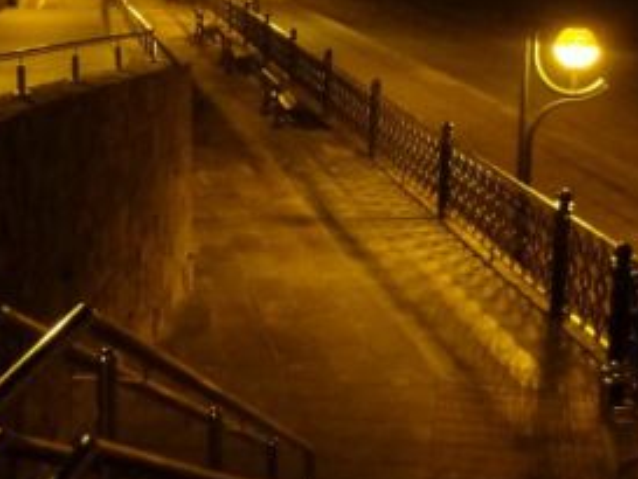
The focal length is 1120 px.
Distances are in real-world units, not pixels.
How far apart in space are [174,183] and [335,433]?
4196mm

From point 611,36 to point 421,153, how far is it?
107ft

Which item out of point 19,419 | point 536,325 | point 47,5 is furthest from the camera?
point 47,5

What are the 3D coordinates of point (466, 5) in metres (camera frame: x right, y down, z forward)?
(7.42, -11.75, 55.20)

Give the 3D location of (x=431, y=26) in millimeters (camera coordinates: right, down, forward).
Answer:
(4534, -8582, 44416)

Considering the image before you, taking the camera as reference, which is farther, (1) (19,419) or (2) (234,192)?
(2) (234,192)

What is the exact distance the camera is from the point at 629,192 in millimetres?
17873

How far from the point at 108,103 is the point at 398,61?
64.2 feet

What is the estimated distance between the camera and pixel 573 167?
19.3 meters

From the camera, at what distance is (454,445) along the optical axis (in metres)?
8.21

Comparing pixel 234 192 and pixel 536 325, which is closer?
pixel 536 325

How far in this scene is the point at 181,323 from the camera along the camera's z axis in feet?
36.7

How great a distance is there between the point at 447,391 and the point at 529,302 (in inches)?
89.1

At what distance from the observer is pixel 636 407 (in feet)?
28.6

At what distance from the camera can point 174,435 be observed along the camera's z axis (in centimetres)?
851

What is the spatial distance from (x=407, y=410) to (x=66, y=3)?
1984 cm

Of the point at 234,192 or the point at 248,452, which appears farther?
the point at 234,192

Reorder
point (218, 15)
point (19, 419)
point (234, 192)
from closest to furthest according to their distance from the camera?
point (19, 419) → point (234, 192) → point (218, 15)

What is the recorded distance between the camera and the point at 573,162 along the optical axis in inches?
774

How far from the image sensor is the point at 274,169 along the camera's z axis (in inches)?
640

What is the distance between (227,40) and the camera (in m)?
24.9

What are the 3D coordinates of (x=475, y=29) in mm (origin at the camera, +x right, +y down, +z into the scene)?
(6352, -8515, 44531)

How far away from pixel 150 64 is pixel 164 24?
59.7 ft
